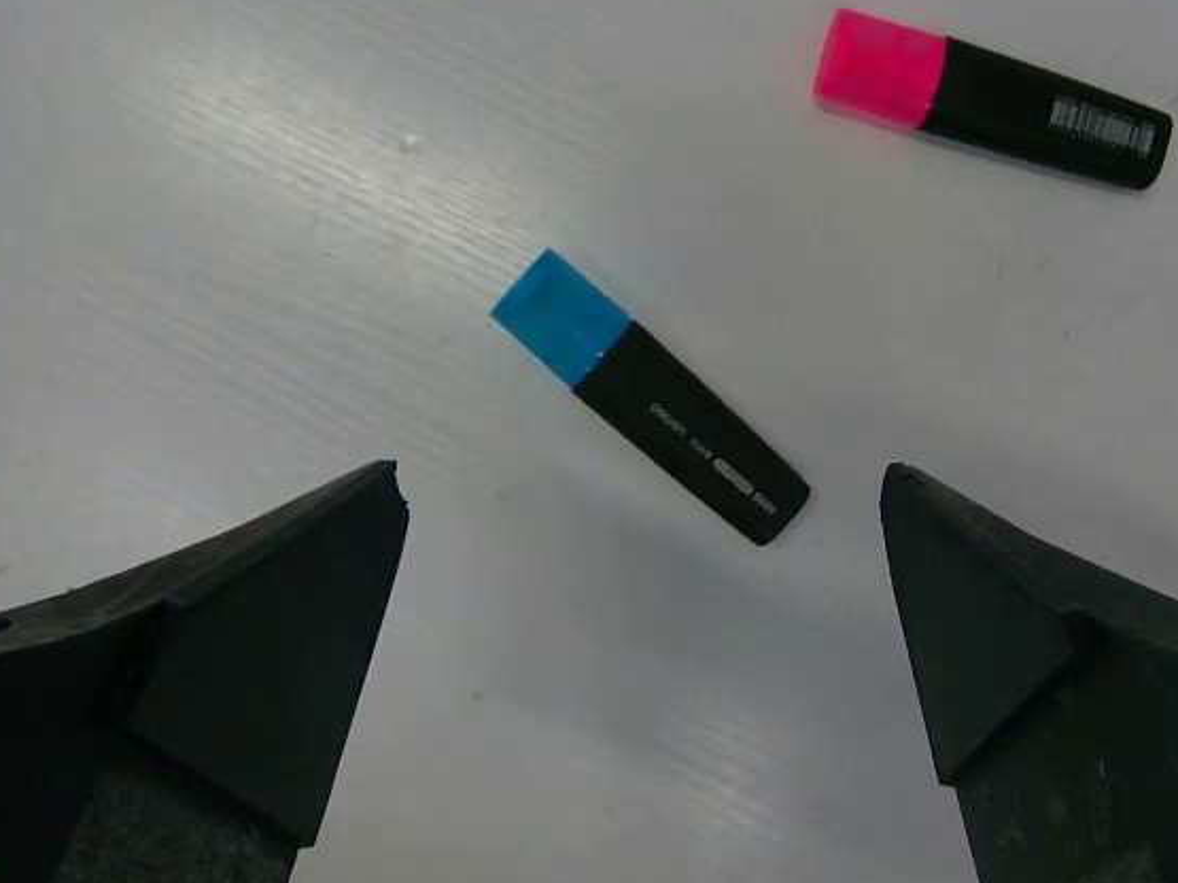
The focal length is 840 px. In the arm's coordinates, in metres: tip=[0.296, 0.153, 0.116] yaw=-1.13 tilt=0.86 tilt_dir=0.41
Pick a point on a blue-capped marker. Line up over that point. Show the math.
Blue-capped marker: pixel (654, 402)
Going straight down, the gripper lands at: (644, 440)
Error right in the image ≈ 0.003 m
Error up in the image ≈ 0.011 m
Image right, in the arm's axes = (cos(yaw), sin(yaw)) = (cos(-1.13), sin(-1.13)) = (0.427, -0.904)
Image up, in the arm's axes = (-sin(yaw), cos(yaw)) = (0.904, 0.427)
Move = error right * image right + error up * image up = 0.003 * (0.427, -0.904) + 0.011 * (0.904, 0.427) = (0.011, 0.002) m
Target = tip + move = (0.296, 0.153) + (0.011, 0.002) = (0.307, 0.155) m
Distance to move = sqrt(0.011^2 + 0.002^2) = 0.011 m
Lined up before moving (within 0.02 m)? 0.011 < 0.02, so yes
